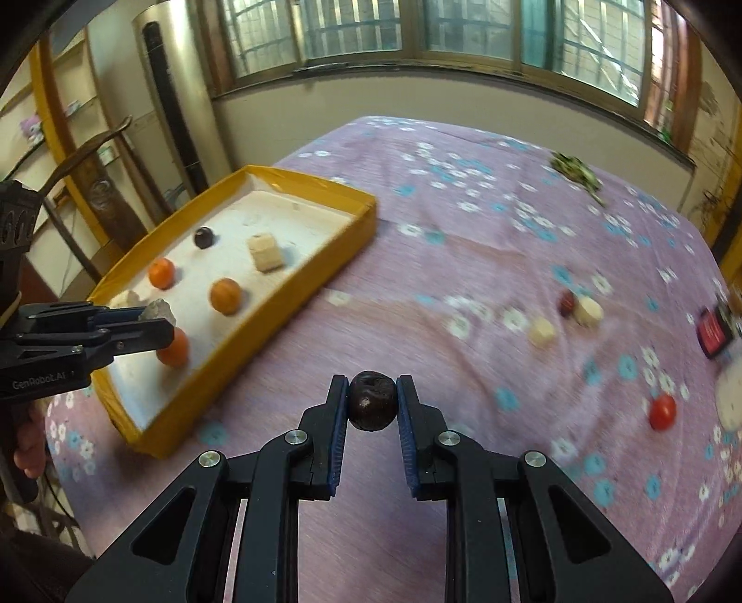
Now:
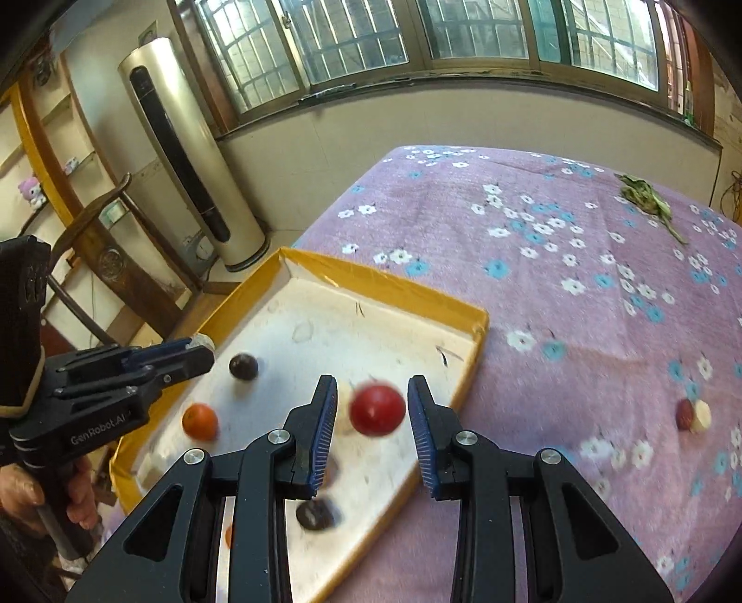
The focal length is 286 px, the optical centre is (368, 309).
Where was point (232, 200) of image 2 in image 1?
[216, 157]
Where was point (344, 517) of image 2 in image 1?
hidden
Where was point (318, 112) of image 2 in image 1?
[309, 85]
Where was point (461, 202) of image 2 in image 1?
[395, 152]
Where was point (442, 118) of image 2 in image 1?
[420, 103]
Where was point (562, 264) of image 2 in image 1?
[464, 194]
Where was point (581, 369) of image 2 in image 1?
[456, 251]
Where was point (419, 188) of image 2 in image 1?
[366, 142]
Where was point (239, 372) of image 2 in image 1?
[200, 240]
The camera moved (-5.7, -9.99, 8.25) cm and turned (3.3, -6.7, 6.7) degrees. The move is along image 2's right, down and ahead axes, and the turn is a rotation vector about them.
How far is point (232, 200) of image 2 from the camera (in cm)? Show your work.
Match in image 1: (216, 157)
Lens distortion: too large to triangulate
Depth by eye ≈ 154.8 cm
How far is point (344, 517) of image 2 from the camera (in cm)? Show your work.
Match in image 1: hidden, so can't triangulate
Depth by eye ≈ 15.5 cm
